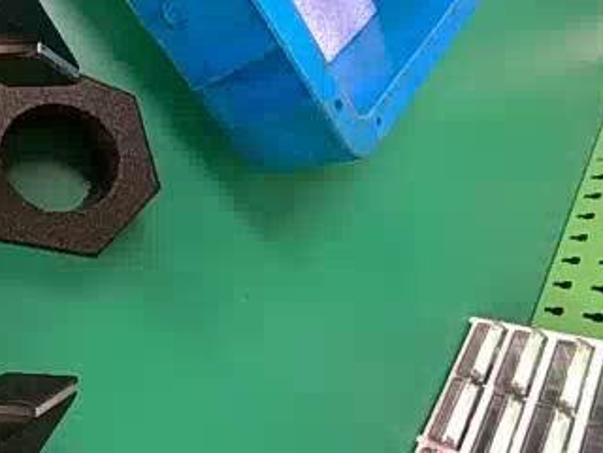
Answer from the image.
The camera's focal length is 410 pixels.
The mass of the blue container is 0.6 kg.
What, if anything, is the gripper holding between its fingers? Nothing; the gripper is open.
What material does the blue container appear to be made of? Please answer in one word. Plastic
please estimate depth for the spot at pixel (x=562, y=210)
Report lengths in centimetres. 72.3 cm
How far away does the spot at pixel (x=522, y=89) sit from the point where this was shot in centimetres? 63.3 cm
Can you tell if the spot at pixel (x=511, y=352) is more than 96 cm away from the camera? no
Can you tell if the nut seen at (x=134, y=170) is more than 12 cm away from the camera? yes
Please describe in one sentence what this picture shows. A green surface is seen from above with a dark hexagonal nut-shaped object near two black gripper fingers at the left, a blue container at the top, and a pale compartmented tray and a light green perforated panel at the right.
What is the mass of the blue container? The mass of the blue container is 0.6 kg.
